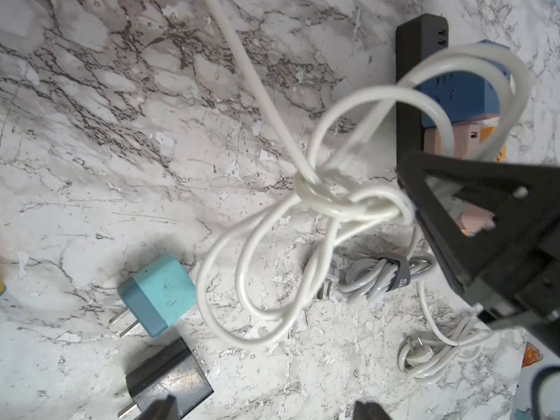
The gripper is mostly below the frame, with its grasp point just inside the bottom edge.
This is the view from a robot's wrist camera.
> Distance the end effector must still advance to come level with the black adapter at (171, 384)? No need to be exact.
The axial distance from the jaws to the black adapter at (171, 384) is 10cm.
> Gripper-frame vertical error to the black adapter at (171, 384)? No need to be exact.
The gripper's vertical error to the black adapter at (171, 384), expressed in its own frame, is 11cm down.
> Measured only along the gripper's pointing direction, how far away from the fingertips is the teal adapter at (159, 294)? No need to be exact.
The approach depth from the fingertips to the teal adapter at (159, 294) is about 12cm.
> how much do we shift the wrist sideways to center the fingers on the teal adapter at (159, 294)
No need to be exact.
To be in line with the teal adapter at (159, 294), the fingertips should slide 8cm to the left.
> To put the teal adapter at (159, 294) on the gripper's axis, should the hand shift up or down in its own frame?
In the gripper's own frame, pointing straight at the teal adapter at (159, 294) requires the gripper to move down.
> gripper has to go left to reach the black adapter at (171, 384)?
Yes
